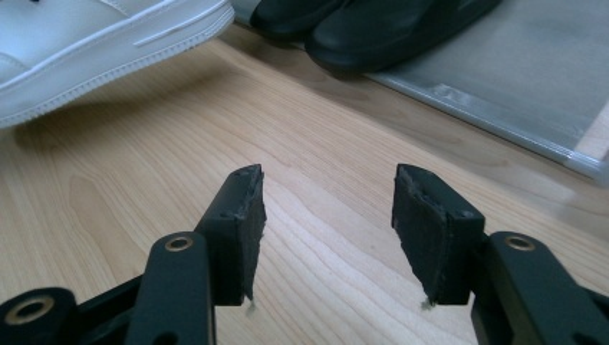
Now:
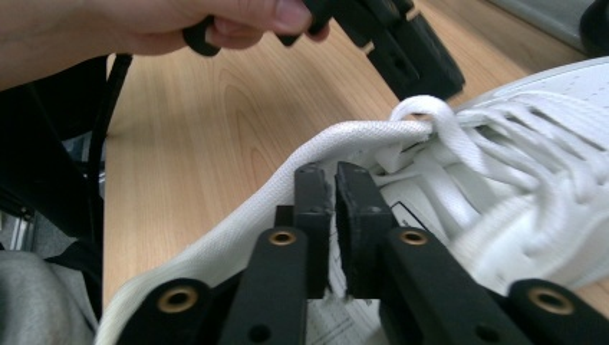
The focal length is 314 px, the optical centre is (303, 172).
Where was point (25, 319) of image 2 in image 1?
out of view
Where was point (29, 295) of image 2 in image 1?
out of view
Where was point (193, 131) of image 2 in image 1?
out of view
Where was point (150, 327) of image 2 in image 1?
on the gripper
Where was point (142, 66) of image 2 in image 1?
out of view
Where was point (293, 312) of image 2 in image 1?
on the gripper
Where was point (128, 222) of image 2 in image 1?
out of view
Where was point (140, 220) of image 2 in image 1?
out of view
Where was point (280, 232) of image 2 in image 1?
on the gripper
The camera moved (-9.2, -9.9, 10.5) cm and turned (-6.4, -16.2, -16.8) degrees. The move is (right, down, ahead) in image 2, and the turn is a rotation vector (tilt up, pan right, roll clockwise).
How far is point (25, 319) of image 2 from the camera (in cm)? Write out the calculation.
Same point in image 1: out of view, so can't triangulate
Depth: about 18.5 cm
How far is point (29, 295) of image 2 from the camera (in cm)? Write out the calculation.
Same point in image 1: out of view, so can't triangulate
Depth: about 19.6 cm
